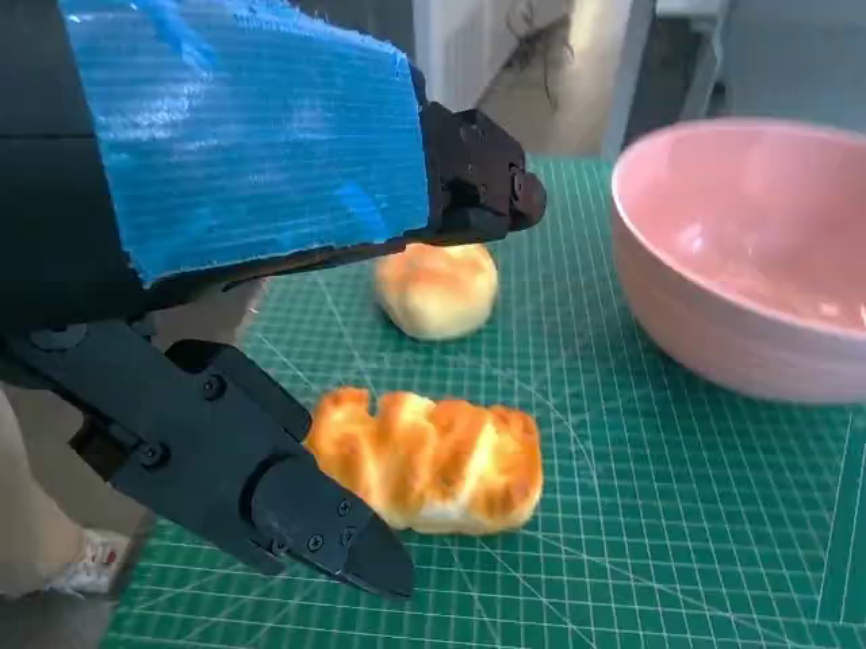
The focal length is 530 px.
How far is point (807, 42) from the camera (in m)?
0.966
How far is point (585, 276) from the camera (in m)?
0.372
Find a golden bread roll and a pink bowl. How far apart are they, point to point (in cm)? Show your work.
Golden bread roll: at (447, 467), depth ≈ 22.0 cm
Pink bowl: at (740, 212), depth ≈ 35.1 cm
Difference across the image ≈ 24.1 cm
Depth difference = 35.1 - 22.0 = 13.1 cm
Total distance = √(difference across the image² + depth difference²) = √(24.1² + 13.1²) = 27.4 cm
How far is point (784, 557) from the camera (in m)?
0.233
